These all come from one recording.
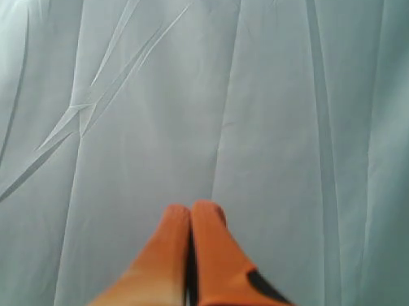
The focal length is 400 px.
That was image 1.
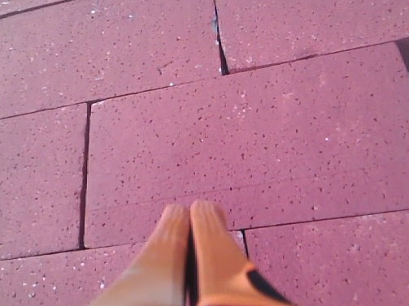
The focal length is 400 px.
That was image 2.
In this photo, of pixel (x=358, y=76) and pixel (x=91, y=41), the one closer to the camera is pixel (x=358, y=76).
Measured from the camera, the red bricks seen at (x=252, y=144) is 287 mm away.
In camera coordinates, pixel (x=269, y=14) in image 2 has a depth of 328 mm.
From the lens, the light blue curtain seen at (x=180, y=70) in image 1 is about 676 mm away.
